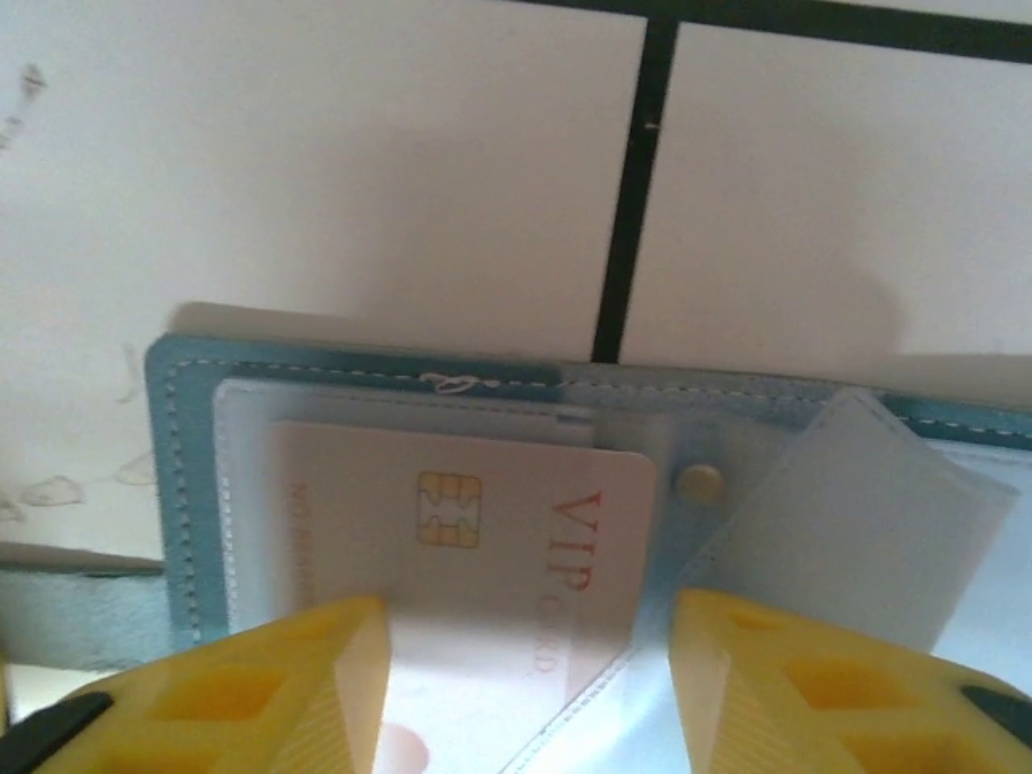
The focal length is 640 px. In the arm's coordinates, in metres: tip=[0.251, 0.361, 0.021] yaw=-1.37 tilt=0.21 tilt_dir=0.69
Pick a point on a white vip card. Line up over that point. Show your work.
White vip card: at (500, 547)
Spot straight below the gripper: (530, 621)
Error right in the image: about -0.005 m
Error up in the image: about 0.012 m
Image right, in the arm's axes = (cos(yaw), sin(yaw)) = (cos(-1.37), sin(-1.37)) = (0.199, -0.980)
Image up, in the arm's axes = (-sin(yaw), cos(yaw)) = (0.980, 0.199)
Move = error right * image right + error up * image up = -0.005 * (0.199, -0.980) + 0.012 * (0.980, 0.199) = (0.011, 0.007) m
Goal = tip + move = (0.251, 0.361) + (0.011, 0.007) = (0.262, 0.368) m
Length of the move = sqrt(0.011^2 + 0.007^2) = 0.013 m
Lined up to begin with (within 0.02 m)? 0.013 < 0.02, so yes
